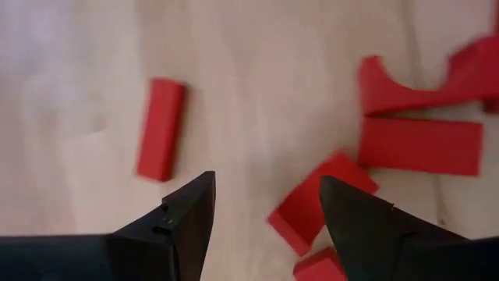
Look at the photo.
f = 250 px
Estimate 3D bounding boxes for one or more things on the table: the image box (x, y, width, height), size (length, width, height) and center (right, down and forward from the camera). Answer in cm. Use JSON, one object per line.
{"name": "red rectangular block", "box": [136, 78, 50, 103], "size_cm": [7.3, 2.5, 1.6], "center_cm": [-6.5, -0.8, 19.2]}

